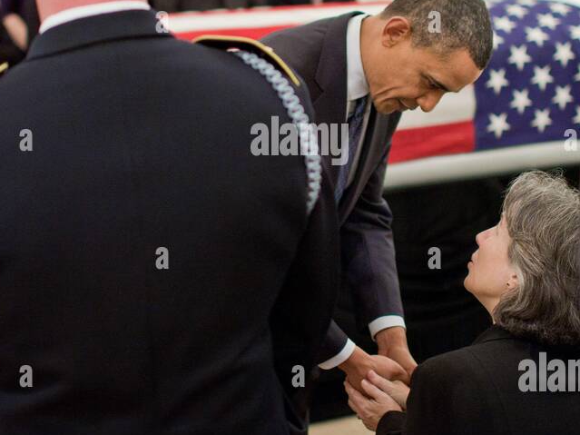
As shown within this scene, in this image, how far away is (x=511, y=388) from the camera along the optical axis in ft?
5.58

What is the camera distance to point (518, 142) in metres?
4.59

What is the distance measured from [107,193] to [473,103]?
3.38 metres

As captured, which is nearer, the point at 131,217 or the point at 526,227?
the point at 131,217

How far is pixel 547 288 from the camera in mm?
1787

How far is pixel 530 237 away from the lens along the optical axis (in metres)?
1.83

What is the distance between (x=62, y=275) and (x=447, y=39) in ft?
4.19

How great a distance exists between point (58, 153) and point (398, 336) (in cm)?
137

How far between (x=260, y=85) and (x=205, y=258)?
9.1 inches

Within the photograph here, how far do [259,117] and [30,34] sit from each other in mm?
5502

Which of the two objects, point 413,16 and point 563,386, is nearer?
point 563,386

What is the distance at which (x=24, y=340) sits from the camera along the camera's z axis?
49.7 inches

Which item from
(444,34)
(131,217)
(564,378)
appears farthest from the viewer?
(444,34)

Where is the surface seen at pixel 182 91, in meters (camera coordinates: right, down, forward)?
(-0.12, -0.15, 1.27)

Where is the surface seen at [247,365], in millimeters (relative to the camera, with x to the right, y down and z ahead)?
(-52, 180, 1344)

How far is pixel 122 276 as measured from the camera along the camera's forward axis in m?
1.25

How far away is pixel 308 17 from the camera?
522cm

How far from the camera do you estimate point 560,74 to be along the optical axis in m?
4.63

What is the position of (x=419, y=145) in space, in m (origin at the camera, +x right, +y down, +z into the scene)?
(0.51, -0.28, 4.31)

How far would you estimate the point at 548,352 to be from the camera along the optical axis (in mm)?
1741

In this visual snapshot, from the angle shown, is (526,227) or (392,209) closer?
(526,227)

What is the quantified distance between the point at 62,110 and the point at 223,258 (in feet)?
0.82

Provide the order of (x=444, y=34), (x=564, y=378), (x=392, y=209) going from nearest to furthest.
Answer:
(x=564, y=378)
(x=444, y=34)
(x=392, y=209)
